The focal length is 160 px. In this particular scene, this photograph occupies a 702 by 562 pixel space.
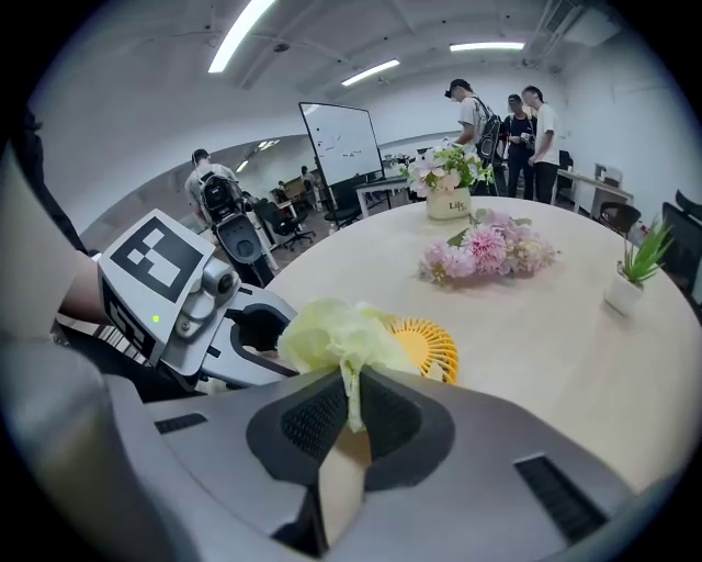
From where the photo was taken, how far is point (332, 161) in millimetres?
1577

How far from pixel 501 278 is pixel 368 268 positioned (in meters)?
0.219

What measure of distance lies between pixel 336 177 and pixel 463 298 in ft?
6.407

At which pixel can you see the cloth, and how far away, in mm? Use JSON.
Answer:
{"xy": [335, 333], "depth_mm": 105}

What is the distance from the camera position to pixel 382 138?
3457 mm

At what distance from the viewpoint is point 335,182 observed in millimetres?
1675

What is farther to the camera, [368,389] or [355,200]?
[355,200]

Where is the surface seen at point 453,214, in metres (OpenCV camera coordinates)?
(0.261, -0.185, 0.380)

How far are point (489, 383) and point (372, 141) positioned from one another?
9.400 ft

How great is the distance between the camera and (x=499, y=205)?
0.401 metres

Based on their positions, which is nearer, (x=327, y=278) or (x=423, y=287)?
(x=423, y=287)

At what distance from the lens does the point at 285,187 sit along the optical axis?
4124mm

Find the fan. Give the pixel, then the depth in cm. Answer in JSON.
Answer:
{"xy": [430, 349], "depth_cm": 11.6}

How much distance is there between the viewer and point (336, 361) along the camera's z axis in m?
0.101

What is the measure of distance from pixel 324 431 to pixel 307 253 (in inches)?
17.61

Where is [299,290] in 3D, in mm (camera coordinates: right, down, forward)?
(-106, 11, 313)

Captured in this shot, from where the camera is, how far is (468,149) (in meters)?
0.285

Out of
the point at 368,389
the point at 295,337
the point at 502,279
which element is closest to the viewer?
the point at 368,389

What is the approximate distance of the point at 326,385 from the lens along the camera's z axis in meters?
0.078
